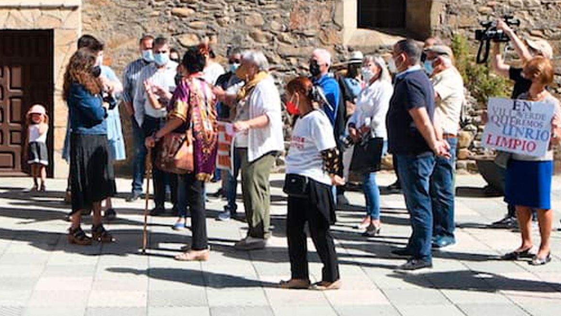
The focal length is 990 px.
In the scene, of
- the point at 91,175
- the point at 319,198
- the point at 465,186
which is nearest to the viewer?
the point at 319,198

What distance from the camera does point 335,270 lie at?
6.98m

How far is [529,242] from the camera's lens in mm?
8065

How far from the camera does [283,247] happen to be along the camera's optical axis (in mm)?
8461

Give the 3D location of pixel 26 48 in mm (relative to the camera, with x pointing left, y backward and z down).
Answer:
(3337, -13040, -1433)

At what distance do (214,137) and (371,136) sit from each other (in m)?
1.79

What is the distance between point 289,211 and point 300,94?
83cm

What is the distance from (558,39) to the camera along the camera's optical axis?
531 inches

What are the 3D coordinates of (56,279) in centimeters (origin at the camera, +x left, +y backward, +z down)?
(163, -722, 88)

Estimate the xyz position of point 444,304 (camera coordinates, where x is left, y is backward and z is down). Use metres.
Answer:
(-1.10, -6.69, 0.98)

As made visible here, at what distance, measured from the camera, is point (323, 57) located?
887 centimetres

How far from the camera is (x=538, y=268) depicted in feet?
25.5

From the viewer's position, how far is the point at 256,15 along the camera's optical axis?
43.1 ft

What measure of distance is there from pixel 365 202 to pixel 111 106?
3.22m

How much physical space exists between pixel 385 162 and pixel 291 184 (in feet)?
21.9

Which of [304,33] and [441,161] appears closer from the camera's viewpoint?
[441,161]

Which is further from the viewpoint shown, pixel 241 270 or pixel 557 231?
pixel 557 231

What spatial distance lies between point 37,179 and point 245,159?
14.0ft

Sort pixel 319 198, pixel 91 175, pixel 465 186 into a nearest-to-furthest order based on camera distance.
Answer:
pixel 319 198 → pixel 91 175 → pixel 465 186

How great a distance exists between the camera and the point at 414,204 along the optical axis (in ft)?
25.3

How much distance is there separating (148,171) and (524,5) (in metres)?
7.10

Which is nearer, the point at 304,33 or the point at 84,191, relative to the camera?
the point at 84,191

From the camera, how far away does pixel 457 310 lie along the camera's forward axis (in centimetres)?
655
